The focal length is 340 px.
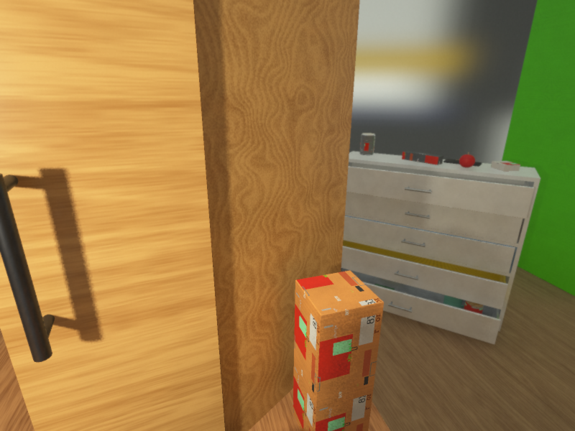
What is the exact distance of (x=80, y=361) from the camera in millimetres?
275

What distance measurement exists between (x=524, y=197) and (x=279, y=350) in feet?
4.31

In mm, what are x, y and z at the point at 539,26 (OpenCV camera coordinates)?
(1448, -1089, 1959)

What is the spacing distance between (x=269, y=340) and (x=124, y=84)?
30.8cm

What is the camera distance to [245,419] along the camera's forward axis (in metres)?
0.40

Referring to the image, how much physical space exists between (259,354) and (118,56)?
325mm

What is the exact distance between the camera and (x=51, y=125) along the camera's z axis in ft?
0.72

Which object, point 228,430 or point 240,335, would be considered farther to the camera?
point 228,430

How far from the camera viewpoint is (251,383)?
39.6 cm

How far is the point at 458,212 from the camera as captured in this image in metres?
1.54

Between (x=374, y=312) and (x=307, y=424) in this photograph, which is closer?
(x=374, y=312)

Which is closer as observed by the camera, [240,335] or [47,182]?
[47,182]

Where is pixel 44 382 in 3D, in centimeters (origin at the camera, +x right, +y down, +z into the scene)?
(-19.2, 13.2, 26.8)

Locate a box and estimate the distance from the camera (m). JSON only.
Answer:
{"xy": [335, 352], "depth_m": 0.334}

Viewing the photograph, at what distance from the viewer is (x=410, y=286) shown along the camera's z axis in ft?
6.17

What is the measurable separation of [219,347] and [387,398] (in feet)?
3.78

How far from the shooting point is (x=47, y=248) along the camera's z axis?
0.786 feet

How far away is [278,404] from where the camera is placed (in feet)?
1.48
